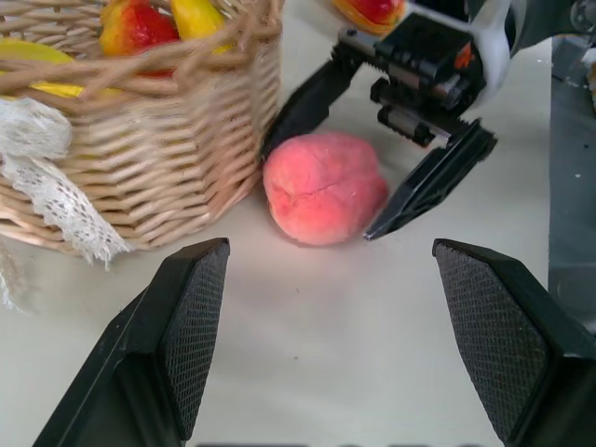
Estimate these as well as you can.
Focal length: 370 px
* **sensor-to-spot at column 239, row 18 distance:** 14.9 cm.
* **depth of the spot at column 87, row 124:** 12.5 cm.
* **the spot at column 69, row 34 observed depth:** 25.1 cm.
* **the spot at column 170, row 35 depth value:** 24.1 cm.
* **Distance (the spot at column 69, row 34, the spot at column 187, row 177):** 17.2 cm.
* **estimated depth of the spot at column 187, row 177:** 17.1 cm.
